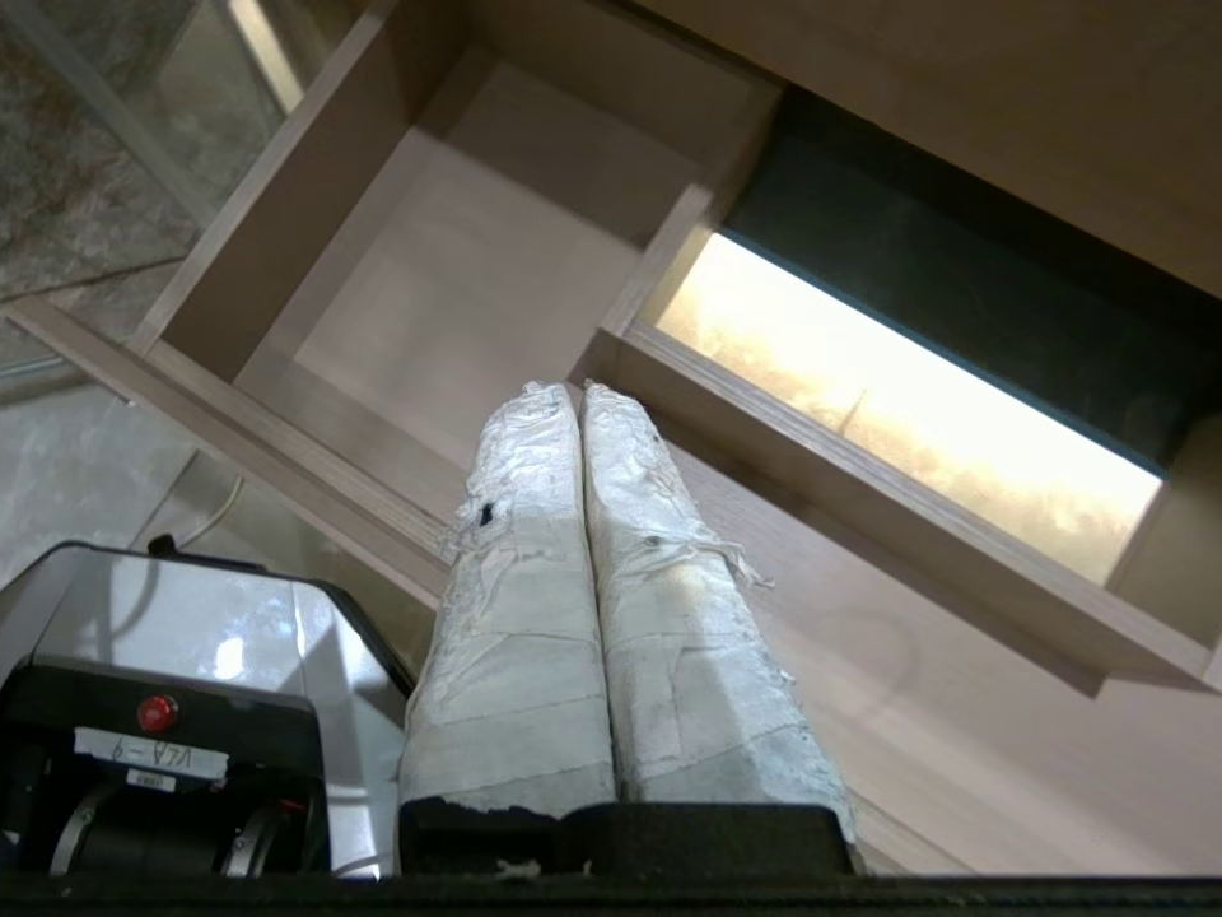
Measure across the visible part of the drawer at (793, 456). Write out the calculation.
Physical span ≈ 67.5 cm
Endpoints: (270, 145), (1175, 684)
Apparent span = √((1175 - 270)² + (684 - 145)²) = 1053 px
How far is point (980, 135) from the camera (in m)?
0.442
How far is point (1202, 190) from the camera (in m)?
0.392
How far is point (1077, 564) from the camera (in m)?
0.602
